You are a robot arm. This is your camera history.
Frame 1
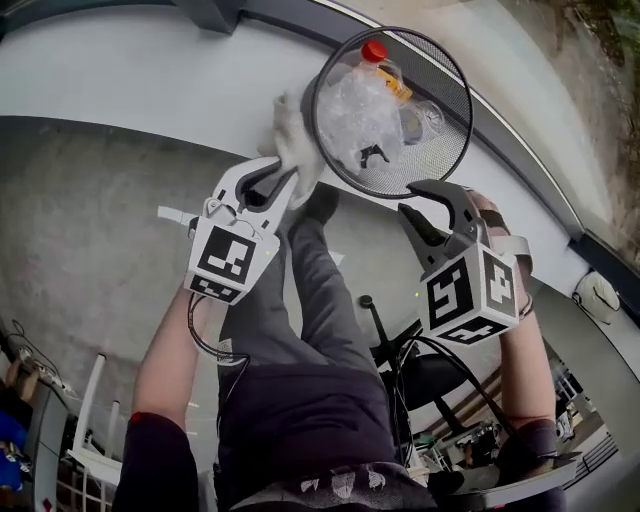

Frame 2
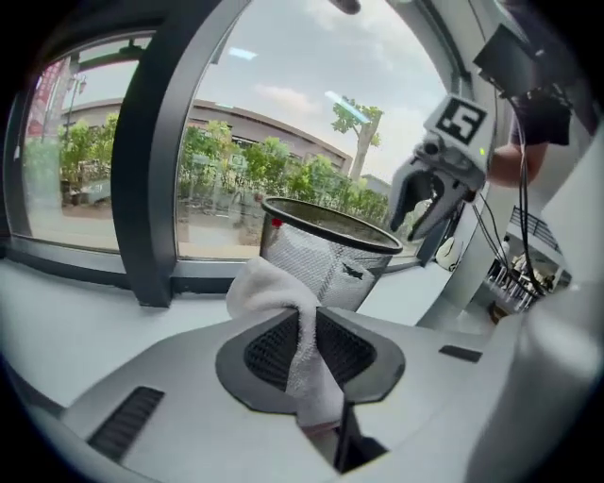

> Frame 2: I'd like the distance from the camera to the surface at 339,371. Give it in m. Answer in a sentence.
The surface at 339,371 sits about 0.071m away.
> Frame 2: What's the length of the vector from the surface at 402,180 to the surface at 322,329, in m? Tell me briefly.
Roughly 0.212m.
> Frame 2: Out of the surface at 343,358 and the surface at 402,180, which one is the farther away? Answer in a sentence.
The farther one is the surface at 402,180.
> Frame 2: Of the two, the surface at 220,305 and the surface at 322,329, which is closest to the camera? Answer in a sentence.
It looks like the surface at 322,329 is nearer.
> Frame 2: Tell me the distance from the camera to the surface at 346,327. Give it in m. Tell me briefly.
About 0.069m.
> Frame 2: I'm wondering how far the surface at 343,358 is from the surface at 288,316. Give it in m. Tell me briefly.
0.043m
